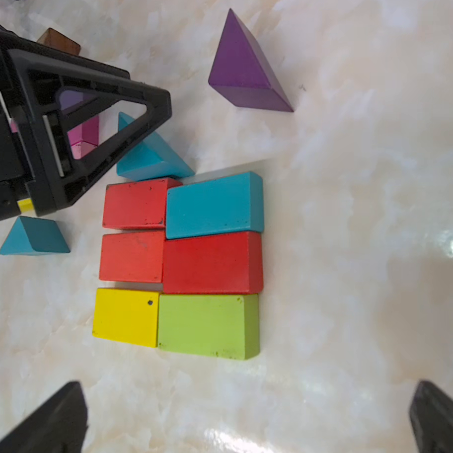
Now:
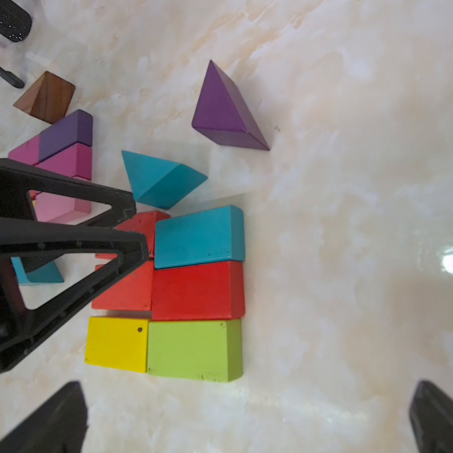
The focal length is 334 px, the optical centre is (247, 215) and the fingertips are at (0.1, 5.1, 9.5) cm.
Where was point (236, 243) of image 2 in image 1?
[255, 213]
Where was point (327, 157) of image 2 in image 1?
[360, 119]
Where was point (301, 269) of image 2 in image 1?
[327, 242]
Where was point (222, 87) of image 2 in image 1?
[243, 38]
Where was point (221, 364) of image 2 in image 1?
[238, 341]
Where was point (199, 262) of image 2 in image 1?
[215, 232]
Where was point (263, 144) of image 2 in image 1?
[287, 104]
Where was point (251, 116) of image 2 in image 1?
[273, 74]
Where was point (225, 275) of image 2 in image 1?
[243, 247]
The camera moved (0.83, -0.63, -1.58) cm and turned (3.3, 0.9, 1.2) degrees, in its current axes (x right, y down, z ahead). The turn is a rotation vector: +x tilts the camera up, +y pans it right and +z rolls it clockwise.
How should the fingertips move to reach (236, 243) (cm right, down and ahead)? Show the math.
In image 1: (255, 213)
Lens distortion: small
With the camera's turn undone = (255, 213) rotated by (-3.3, -0.9, -1.2) degrees = (250, 232)
Parallax in x = 250 - 236 = 14 px
Pixels from centre = 250 - 247 = 3 px
Depth = (focal length * move right - pixels from centre * move ahead) / parallax = (334 * 0.83 - 3 * (-1.58)) / 14 = (277.22 - (-4.74)) / 14 = 281.96 / 14 = 20.1 cm
Right of the camera = (x - centre x) * depth / focal length = (236 - 247) * 20.1 / 334 = -0.7 cm
Down from the camera = (y - centre y) * depth / focal length = (243 - 215) * 20.1 / 334 = 1.7 cm
From the fingertips = (right, down, depth) - fingertips = (-0.7, 1.7, 20.1) - (0.1, 5.1, 9.5) = (-0.8, -3.4, 10.6) cm
Between the fingers? no
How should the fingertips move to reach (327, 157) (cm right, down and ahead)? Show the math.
In image 1: (360, 119)
Lens distortion: small
With the camera's turn undone = (360, 119) rotated by (-3.3, -0.9, -1.2) degrees = (351, 138)
Parallax in x = 351 - 327 = 24 px
Pixels from centre = 351 - 247 = 104 px
Depth = (focal length * move right - pixels from centre * move ahead) / parallax = (334 * 0.83 - 104 * (-1.58)) / 24 = (277.22 - (-164.32)) / 24 = 441.54 / 24 = 18.4 cm
Right of the camera ~ 4.4 cm
Down from the camera ~ -3.0 cm
From the fingertips = (right, down, depth) - fingertips = (4.4, -3.0, 18.4) - (0.1, 5.1, 9.5) = (4.3, -8.1, 8.9) cm
Between the fingers? no
